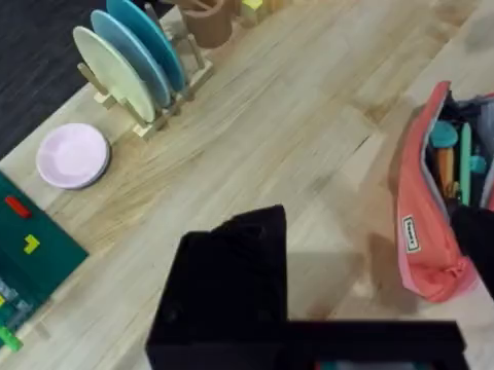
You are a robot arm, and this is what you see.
Q: Can I get the width of the pink plate? Answer in inches. Leave out the unit.
A: 3.3
Q: Can you tell me which is farther away, the green brick baseplate or the bag?
A: green brick baseplate
